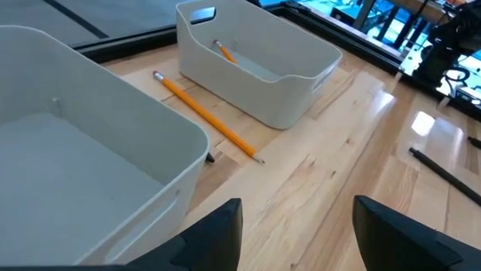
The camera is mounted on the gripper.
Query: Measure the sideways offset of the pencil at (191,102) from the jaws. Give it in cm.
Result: left 10.5 centimetres
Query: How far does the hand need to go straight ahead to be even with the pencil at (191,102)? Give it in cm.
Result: about 24.9 centimetres
